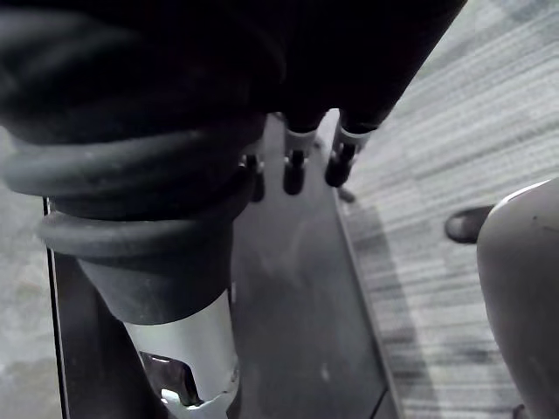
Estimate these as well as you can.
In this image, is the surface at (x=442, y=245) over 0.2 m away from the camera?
yes
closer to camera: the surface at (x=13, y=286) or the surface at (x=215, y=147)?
the surface at (x=215, y=147)
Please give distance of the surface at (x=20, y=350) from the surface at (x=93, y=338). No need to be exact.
0.03 m
